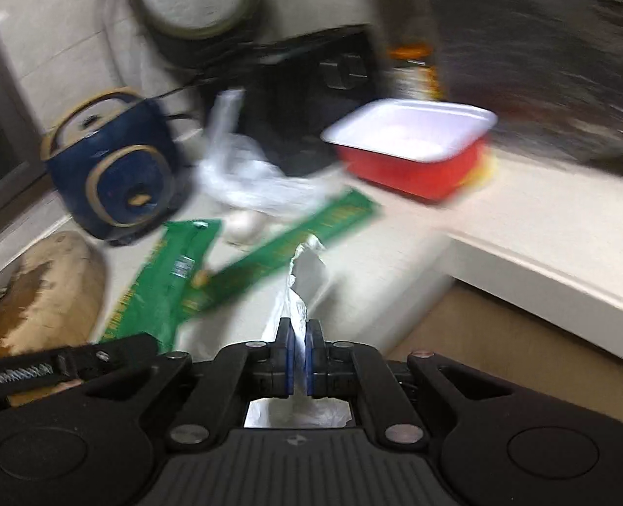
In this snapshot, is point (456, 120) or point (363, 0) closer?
point (456, 120)

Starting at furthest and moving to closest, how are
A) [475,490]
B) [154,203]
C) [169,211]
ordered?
[169,211]
[154,203]
[475,490]

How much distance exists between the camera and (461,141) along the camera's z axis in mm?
296

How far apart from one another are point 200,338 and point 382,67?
432 mm

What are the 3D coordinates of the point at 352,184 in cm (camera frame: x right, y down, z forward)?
(5.1, -8.4, 44.4)

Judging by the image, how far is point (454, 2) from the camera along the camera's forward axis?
30.2cm

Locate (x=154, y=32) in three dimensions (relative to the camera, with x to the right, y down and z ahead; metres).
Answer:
(-0.272, -0.386, 0.511)

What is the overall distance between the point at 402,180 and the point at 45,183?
27.64 inches

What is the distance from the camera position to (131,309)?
0.634 ft

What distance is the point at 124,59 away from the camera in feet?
1.856

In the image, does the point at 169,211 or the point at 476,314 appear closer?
the point at 476,314

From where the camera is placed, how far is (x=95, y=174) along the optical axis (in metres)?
0.424

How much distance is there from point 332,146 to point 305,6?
0.402m

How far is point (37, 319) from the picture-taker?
0.346m

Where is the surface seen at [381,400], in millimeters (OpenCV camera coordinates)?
(14, 30, 68)

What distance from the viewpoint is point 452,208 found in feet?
1.132

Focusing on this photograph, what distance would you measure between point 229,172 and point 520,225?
32.7 cm

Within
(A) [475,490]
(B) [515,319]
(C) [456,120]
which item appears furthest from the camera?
(C) [456,120]

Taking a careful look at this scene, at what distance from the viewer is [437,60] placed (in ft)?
1.247

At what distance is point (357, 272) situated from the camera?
1.057ft

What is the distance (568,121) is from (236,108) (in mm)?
380

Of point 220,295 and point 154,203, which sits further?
point 154,203

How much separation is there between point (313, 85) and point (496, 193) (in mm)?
251
